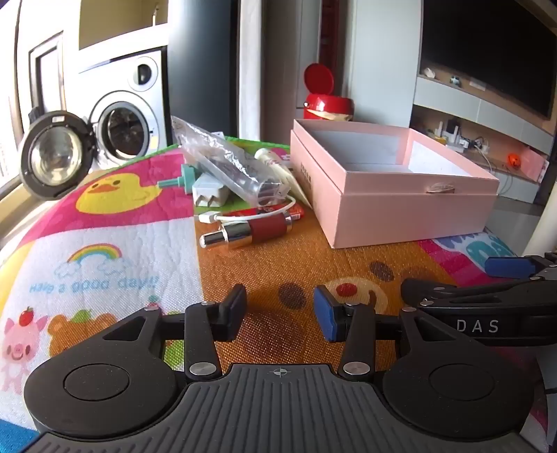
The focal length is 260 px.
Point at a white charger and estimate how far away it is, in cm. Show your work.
Location: (209, 192)
Edge pixels: (193, 183), (223, 205)
Size in pixels = sqrt((223 - 193)^2 + (205 - 183)^2) = 37 px
True size ≈ 4.0 cm
Distance from the camera = focal length * true size / size in pixels = 260 * 4.0 / 37 = 28.1 cm
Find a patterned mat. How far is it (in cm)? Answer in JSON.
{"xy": [272, 265], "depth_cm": 19.8}
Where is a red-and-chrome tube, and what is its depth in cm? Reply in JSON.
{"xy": [249, 230], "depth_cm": 20.6}
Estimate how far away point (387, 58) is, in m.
1.26
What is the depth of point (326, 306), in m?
0.11
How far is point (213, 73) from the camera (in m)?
1.01
